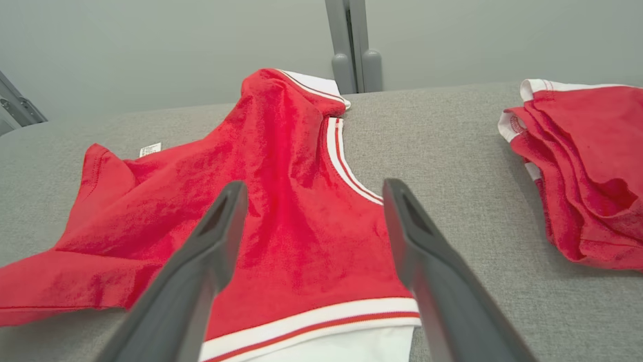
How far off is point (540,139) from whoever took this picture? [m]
0.255 meters.
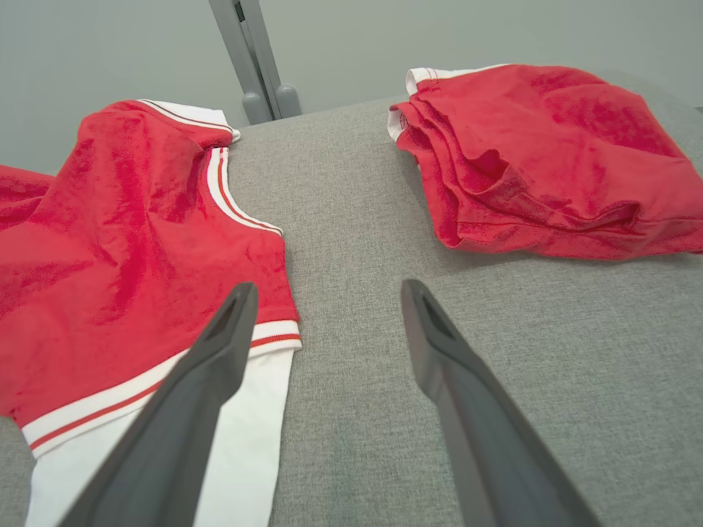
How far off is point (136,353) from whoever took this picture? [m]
0.203 meters.
